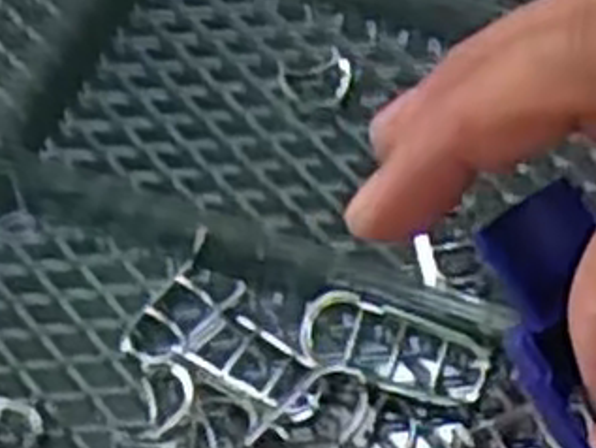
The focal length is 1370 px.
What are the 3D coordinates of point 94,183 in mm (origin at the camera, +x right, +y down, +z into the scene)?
(-60, -12, 419)

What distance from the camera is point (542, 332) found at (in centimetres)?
26.4

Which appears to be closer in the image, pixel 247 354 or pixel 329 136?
pixel 247 354

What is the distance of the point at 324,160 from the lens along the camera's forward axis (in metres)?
0.420

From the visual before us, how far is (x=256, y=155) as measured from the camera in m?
0.425

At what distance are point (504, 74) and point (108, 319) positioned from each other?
176mm

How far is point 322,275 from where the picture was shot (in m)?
0.393

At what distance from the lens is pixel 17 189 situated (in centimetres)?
41.1

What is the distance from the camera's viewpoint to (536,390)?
0.862 ft

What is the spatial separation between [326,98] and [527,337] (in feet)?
0.598

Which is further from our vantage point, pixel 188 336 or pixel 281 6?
pixel 281 6

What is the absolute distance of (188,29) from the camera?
0.452 m

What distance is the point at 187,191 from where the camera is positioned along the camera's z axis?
41.8 cm

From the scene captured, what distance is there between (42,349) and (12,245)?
0.037m

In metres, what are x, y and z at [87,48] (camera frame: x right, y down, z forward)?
(-0.067, -0.056, 0.453)

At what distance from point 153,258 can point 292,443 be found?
0.073 meters

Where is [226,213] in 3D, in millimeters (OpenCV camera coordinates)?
(-21, -3, 411)

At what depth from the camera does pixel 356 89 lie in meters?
0.432

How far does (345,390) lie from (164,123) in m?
0.109

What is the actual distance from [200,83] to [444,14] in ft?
0.268
